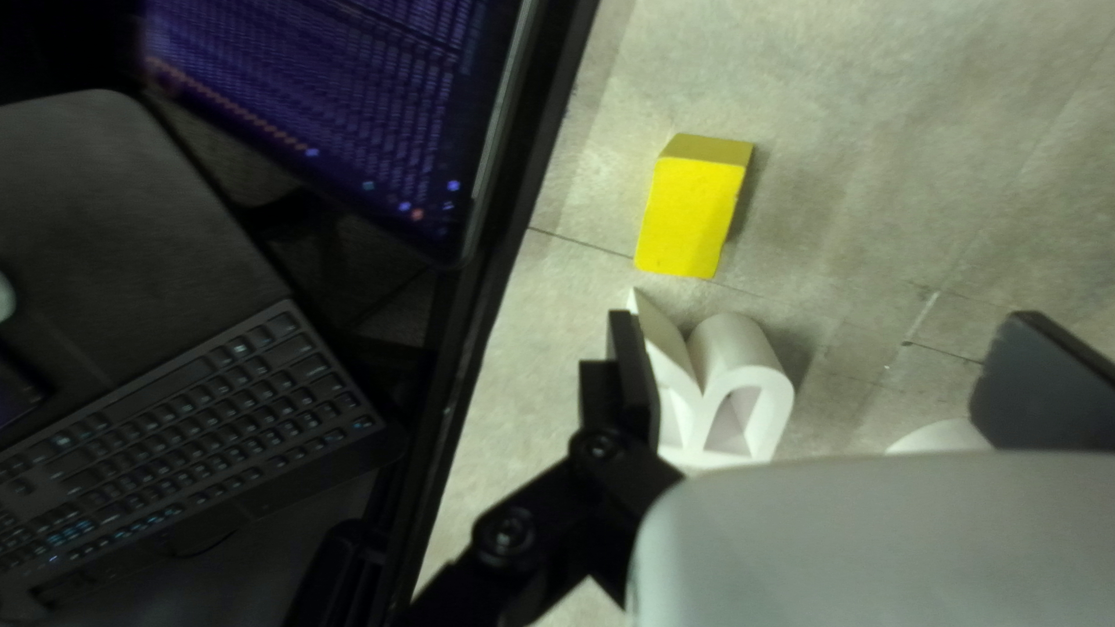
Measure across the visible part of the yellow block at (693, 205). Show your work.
True size ~ 2.8 cm
Edge pixels: (649, 196), (732, 214)
Size in the image = sqrt((732 - 649)**2 + (214 - 196)**2) = 85 px
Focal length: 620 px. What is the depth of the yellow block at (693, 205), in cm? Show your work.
Distance = focal length * true size / size in the image = 620 * 2.8 / 85 = 20.4 cm
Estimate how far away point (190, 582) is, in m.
0.819
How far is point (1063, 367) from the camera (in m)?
0.126
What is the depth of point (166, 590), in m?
0.805
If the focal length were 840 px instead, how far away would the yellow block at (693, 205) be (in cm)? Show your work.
Distance = focal length * true size / size in the image = 840 * 2.8 / 85 = 27.7 cm
